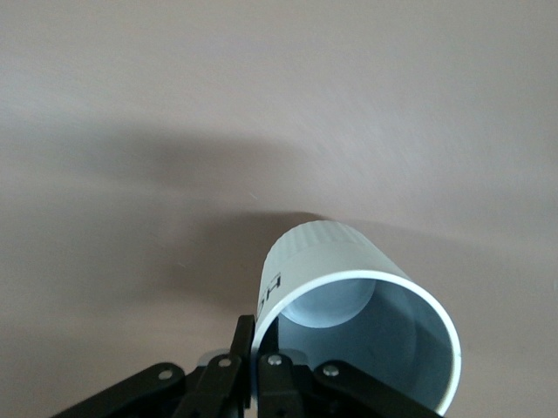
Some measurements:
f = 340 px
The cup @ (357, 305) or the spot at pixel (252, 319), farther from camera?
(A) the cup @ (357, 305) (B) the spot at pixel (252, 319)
(A) the cup @ (357, 305)

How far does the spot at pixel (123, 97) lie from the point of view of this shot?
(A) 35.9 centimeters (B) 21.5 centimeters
(B) 21.5 centimeters

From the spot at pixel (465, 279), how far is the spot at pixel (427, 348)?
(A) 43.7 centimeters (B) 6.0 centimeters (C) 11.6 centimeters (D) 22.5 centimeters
(C) 11.6 centimeters

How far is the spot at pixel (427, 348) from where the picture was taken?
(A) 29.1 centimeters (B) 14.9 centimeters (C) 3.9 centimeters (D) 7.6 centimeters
(B) 14.9 centimeters

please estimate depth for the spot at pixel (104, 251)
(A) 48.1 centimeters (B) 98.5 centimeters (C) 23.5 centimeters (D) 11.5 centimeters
(C) 23.5 centimeters

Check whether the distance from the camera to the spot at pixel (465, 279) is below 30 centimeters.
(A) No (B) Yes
(B) Yes

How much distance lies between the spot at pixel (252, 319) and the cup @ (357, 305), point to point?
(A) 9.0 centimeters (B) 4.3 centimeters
(A) 9.0 centimeters

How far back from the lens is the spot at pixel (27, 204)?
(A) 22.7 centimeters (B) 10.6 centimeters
(A) 22.7 centimeters

